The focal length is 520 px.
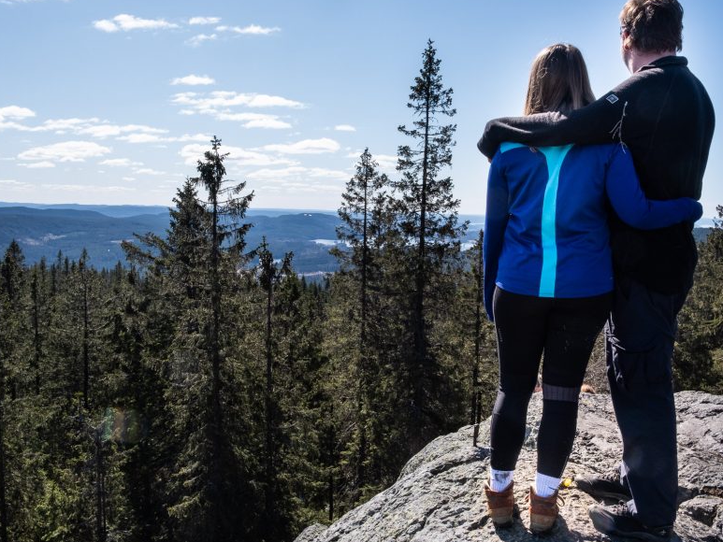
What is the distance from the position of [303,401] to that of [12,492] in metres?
11.6

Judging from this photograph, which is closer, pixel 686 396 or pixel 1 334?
pixel 686 396

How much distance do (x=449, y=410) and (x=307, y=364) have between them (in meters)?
11.7

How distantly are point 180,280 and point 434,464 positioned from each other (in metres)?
15.3

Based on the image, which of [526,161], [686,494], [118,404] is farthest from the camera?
[118,404]

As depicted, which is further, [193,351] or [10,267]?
[10,267]

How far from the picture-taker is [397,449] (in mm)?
15670

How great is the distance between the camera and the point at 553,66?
2.55m

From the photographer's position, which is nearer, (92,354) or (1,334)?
(1,334)

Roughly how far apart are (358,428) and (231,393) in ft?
13.9

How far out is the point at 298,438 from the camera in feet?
58.5

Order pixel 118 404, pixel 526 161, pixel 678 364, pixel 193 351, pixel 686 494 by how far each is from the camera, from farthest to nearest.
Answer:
pixel 678 364
pixel 118 404
pixel 193 351
pixel 686 494
pixel 526 161

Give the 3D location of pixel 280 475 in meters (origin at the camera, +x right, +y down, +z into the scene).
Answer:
(-2.73, 6.87, 17.38)

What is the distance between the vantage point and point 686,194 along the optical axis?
99.0 inches

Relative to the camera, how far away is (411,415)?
51.1 feet

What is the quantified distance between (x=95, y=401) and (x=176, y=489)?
1983 centimetres

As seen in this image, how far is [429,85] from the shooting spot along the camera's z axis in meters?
15.7

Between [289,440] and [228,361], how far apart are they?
164 inches

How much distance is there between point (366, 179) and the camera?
18.2 m

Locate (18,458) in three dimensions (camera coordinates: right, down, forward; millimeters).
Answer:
(-13471, 7369, 20407)

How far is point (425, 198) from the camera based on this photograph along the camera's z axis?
16018mm

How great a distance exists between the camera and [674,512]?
2.63 m

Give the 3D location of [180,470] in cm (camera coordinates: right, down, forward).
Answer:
(-572, 630, 1634)
